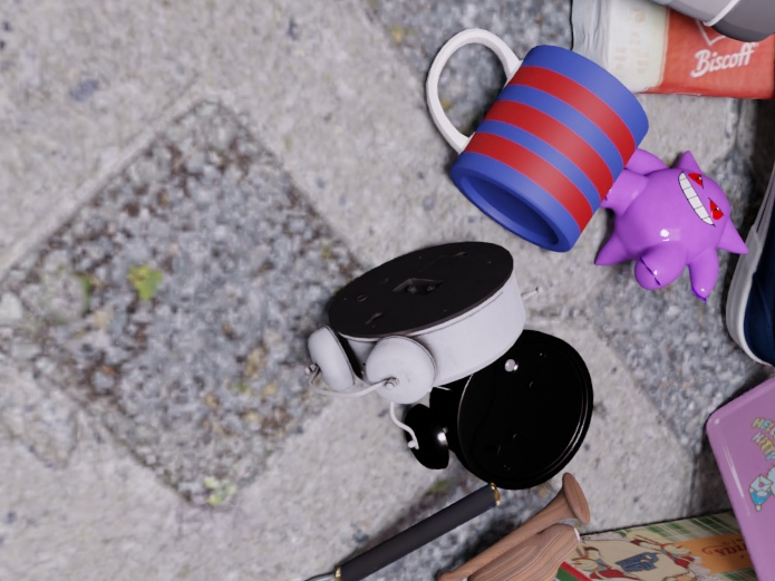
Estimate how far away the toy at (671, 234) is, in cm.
59.5
